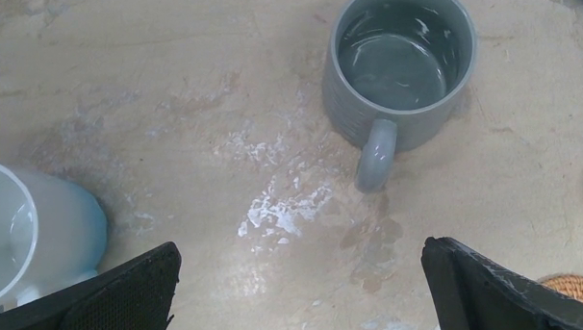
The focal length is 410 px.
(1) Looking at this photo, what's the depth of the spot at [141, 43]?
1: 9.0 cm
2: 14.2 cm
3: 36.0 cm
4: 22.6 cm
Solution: 3
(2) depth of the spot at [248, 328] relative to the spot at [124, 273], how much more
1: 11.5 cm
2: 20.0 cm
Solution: 2
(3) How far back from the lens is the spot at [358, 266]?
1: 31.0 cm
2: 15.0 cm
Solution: 1
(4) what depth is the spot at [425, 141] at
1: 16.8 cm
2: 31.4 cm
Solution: 2
